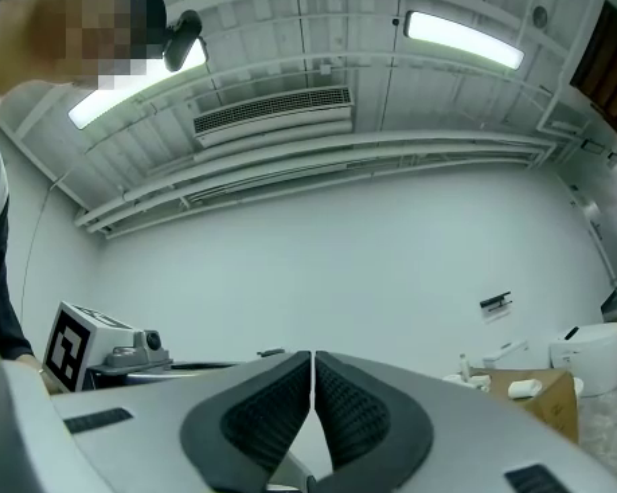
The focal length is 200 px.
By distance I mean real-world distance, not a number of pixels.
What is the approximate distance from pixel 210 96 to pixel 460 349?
2721 millimetres

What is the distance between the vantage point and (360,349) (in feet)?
4.125

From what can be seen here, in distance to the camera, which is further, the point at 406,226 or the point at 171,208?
the point at 171,208

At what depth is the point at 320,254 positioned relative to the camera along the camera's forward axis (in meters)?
1.625

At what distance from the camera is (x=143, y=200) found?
1.713m

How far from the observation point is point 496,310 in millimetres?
1228

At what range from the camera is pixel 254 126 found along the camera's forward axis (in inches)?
57.01

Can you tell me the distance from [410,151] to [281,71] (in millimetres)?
1303

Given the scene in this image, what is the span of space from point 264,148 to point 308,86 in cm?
63.5

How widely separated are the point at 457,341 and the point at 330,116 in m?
1.992

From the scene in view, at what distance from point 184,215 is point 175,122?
0.944 m

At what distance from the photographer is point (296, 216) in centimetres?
182.5

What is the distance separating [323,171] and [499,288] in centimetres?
192.3

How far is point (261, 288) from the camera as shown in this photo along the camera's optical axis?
153.9 centimetres

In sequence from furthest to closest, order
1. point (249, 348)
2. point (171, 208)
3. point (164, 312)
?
point (171, 208) → point (164, 312) → point (249, 348)

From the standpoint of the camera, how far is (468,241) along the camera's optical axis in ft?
5.044

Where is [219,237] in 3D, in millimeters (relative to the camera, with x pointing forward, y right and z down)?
(1810, -829, -90)

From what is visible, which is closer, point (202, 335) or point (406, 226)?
point (202, 335)

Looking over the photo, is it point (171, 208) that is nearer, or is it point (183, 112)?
point (183, 112)

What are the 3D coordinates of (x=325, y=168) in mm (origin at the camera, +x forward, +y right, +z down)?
(1894, 168, -758)

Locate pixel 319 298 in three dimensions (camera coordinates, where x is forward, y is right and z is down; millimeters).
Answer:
(1458, 79, 386)

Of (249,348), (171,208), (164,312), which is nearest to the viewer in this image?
(249,348)

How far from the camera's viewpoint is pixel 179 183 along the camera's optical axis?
5.671 ft
